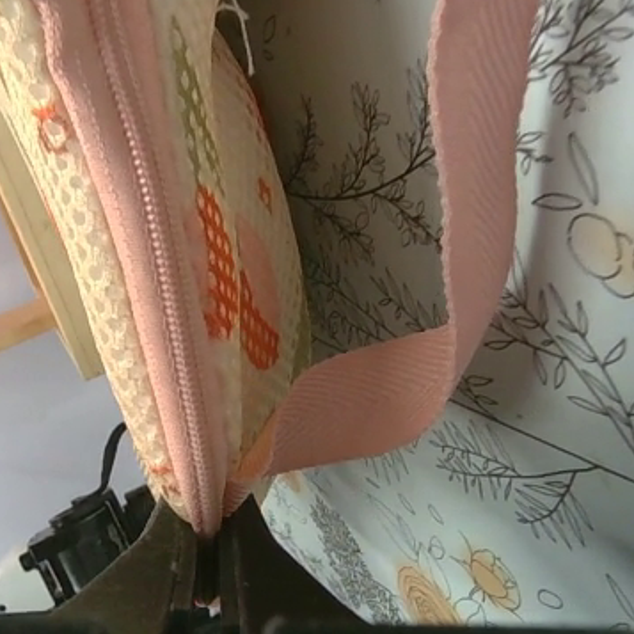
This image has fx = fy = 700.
Check whether the end effector's approach axis comes within 4 centimeters of the bag located at [125, 98]. (Y/N)

N

For this image, determine the depth of the bag located at [125, 98]. [cm] Leave out the unit.

8.5

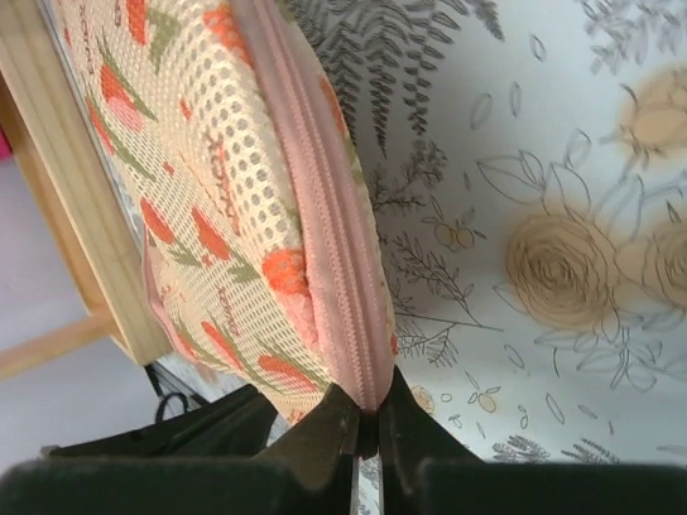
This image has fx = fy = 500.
For this image, determine the depth of the bag located at [212, 106]. [cm] Leave out the unit.

11.5

